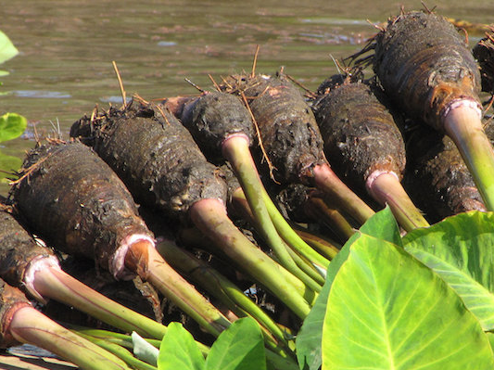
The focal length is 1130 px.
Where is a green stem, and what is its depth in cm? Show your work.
Position in the image: (260, 206)
Opposite edges: (229, 137), (316, 291)
Apparent span = sqrt((316 - 229)**2 + (291 - 137)**2) = 177 px
Actual span ~ 22.3 cm
Depth = focal length * actual span / apparent span = 1130 * 22.3 / 177 = 142.4 cm
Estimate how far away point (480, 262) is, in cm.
119.1
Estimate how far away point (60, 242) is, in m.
1.441
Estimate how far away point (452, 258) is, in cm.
119.8
